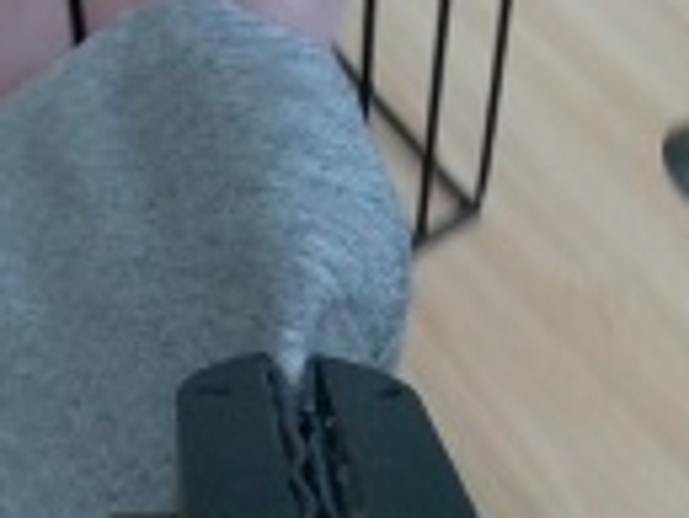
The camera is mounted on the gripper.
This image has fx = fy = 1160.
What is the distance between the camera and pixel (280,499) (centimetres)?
About 8.6 cm.
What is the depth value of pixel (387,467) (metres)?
Close to 0.091 m.
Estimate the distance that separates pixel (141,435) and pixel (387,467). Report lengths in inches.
They're about 2.5 in apart.
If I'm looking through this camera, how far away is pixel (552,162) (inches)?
17.4 in or so.
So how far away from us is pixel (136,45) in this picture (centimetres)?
About 17.1 cm from the camera.
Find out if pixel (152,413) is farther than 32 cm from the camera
Nope
